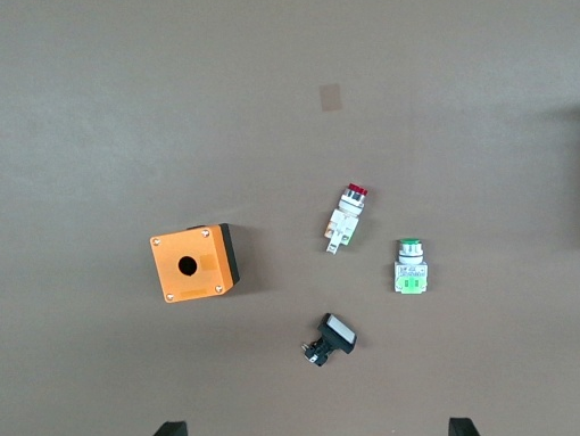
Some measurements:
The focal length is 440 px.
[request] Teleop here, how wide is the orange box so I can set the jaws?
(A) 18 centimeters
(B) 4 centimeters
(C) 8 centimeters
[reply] C
